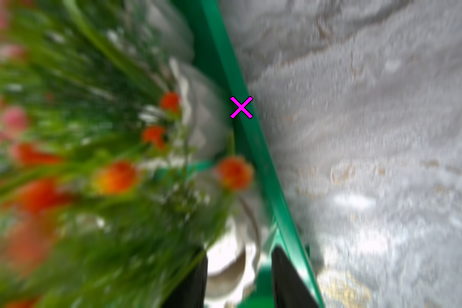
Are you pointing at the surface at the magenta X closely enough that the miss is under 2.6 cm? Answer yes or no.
No

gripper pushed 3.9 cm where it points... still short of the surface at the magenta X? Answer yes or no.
Yes

